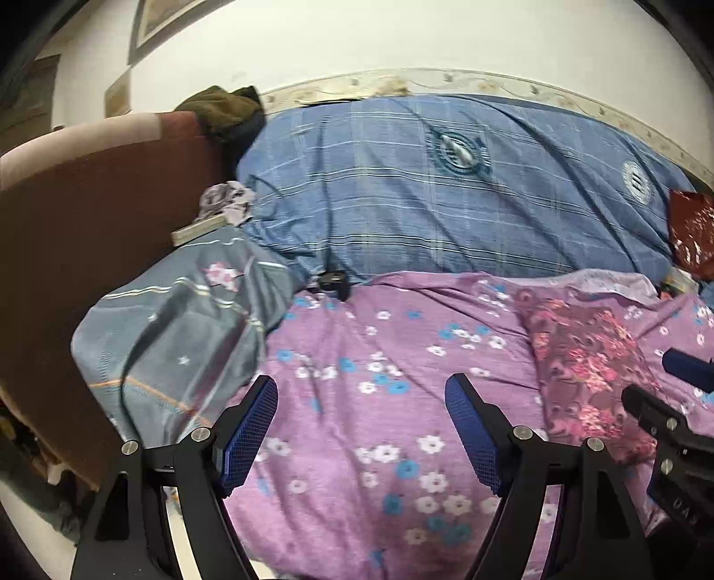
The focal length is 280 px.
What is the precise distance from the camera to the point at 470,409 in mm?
89

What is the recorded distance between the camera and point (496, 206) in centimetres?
51.0

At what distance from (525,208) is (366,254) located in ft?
1.210

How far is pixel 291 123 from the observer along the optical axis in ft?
1.863

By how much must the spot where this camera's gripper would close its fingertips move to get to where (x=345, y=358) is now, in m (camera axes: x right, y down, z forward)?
(-0.022, 0.039, 0.246)

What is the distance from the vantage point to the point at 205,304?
0.392 m

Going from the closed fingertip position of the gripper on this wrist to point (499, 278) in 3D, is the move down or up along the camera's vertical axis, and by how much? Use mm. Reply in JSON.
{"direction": "up", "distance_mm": 88}

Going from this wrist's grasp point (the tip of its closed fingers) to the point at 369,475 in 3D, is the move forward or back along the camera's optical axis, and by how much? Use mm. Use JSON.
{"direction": "forward", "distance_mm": 103}

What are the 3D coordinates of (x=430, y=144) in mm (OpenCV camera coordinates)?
(152, -351, 512)

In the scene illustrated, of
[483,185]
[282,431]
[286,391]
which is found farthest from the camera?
[483,185]

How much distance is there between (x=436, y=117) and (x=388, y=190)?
216 mm

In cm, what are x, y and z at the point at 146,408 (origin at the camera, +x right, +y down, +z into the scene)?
(-26.0, 12.6, 23.8)

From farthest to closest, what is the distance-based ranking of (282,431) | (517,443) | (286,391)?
(286,391)
(282,431)
(517,443)

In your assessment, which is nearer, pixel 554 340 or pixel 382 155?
pixel 554 340

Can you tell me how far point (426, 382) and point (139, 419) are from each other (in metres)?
0.372

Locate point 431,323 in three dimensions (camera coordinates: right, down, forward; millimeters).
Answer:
(115, 30, 436)

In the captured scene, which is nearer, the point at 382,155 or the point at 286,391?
the point at 286,391

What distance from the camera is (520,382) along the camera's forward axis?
0.985 feet

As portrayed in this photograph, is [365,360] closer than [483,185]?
Yes

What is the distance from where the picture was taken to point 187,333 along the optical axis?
336 millimetres

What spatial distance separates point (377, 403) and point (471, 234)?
0.405 meters

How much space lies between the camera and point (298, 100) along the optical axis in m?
0.716

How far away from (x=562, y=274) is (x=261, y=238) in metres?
0.696

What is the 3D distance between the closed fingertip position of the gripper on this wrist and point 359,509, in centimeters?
17.4

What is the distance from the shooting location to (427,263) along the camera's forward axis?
55.9 cm

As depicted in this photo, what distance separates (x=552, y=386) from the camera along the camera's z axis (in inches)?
9.99

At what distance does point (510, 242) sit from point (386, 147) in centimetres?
34.1
